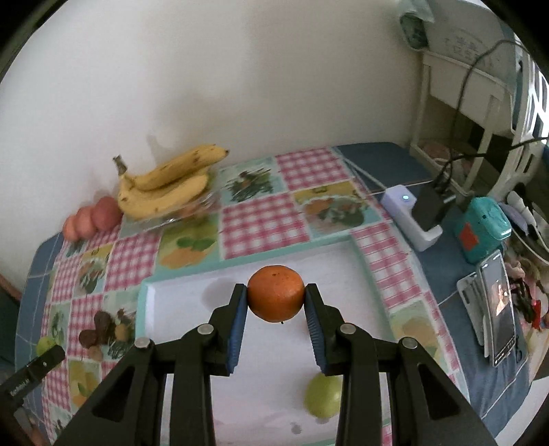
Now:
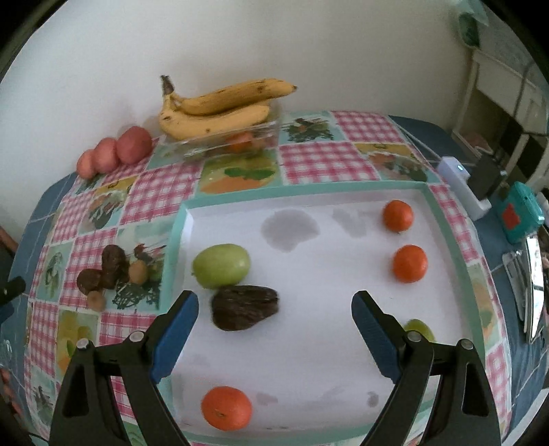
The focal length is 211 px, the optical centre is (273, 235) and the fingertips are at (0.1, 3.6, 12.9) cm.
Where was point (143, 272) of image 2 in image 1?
[125, 332]
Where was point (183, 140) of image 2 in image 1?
[139, 219]
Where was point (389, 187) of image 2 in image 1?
[312, 246]
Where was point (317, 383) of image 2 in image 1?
[251, 413]
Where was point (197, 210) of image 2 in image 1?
[155, 284]
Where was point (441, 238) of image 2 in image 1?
[367, 287]
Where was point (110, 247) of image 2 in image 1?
[100, 313]
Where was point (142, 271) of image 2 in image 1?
[124, 332]
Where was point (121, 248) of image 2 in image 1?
[108, 313]
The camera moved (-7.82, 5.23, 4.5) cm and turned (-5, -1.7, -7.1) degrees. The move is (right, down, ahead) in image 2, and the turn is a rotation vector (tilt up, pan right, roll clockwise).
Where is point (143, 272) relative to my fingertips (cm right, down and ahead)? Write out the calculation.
Match in image 1: (125, 332)
Lens distortion: too large to triangulate
Estimated depth ≈ 18.8 cm
Right of the camera ≈ -13.6 cm
Down from the camera ≈ 3.9 cm
From the fingertips = (right, down, depth) − fingertips = (-13.6, 3.9, 18.8) − (0.1, 3.6, 12.9) = (-13.7, 0.3, 5.9) cm
Between the fingers? no
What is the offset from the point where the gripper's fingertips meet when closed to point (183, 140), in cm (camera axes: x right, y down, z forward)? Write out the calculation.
Match in image 1: (139, 219)
Lens distortion: too large to triangulate
Estimated depth ≈ 24.8 cm
Right of the camera ≈ -12.2 cm
Down from the camera ≈ -13.0 cm
From the fingertips = (right, down, depth) − fingertips = (-12.2, -13.0, 24.8) − (0.1, 3.6, 12.9) = (-12.3, -16.6, 11.9) cm
Between the fingers? no
